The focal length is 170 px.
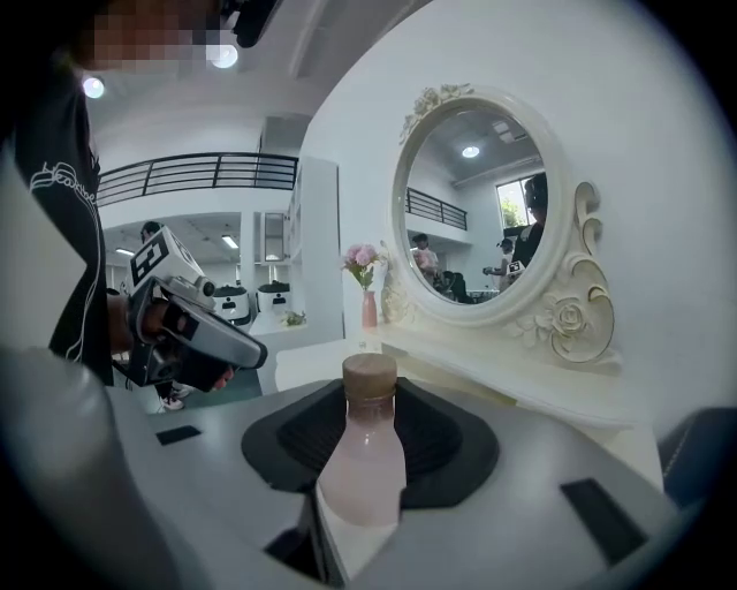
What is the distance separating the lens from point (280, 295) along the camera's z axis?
2.05m

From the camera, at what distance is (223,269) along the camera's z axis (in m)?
3.57

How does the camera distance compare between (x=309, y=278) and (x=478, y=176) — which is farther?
(x=309, y=278)

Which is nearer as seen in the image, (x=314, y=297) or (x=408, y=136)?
(x=408, y=136)

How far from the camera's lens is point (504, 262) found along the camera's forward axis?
32.4 cm

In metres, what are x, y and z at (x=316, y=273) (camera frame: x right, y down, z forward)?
(-0.333, -0.130, 1.058)

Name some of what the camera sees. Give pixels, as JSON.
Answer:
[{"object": "pale pink bottle", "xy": [365, 455]}]

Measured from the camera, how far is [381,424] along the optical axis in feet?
0.31

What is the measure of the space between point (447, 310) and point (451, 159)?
434 mm

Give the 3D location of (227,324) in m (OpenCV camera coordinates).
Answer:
(-0.138, 0.029, 0.141)

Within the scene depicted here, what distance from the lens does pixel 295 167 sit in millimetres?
2719

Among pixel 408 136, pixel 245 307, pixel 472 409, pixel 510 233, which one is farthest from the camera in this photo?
pixel 245 307

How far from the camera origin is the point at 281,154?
107.83 inches

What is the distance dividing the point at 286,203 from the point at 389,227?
2841mm

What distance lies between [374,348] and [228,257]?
4464mm

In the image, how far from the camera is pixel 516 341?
11.32 inches

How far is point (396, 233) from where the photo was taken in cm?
60.1

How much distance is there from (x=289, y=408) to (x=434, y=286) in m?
0.51
